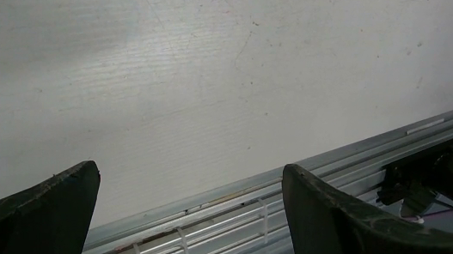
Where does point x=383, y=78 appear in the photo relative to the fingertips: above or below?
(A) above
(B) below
A
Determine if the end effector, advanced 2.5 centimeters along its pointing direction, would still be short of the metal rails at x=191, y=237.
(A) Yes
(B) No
A
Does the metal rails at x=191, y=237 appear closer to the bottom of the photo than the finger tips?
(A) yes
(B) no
A
